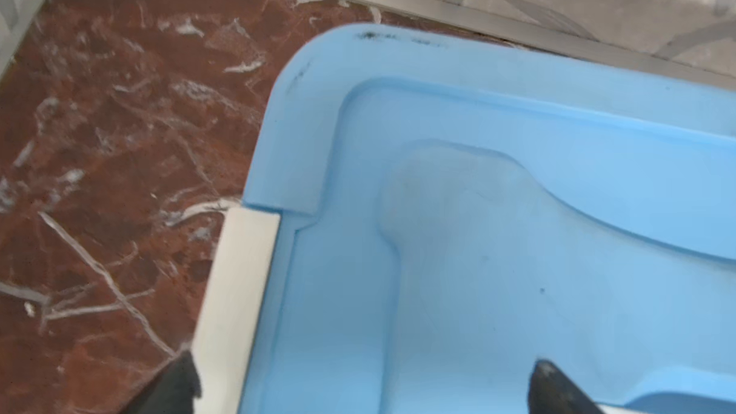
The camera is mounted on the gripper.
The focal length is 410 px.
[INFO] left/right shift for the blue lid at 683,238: right: 0.11 metres
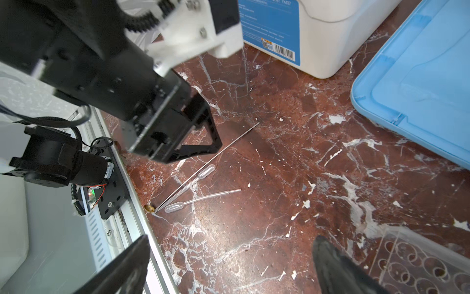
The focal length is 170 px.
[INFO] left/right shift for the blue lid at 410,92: right: 0.24 metres
